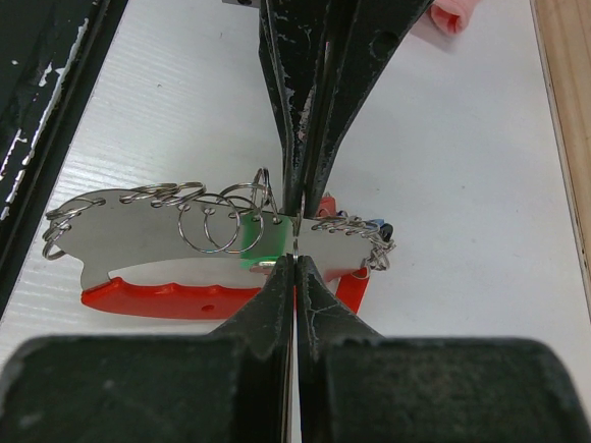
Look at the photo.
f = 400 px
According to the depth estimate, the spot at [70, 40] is 22.4 cm from the camera.
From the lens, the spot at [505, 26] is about 37.7 cm away.
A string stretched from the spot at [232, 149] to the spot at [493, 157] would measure 22.2 cm.
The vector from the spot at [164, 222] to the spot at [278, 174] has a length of 12.2 cm.
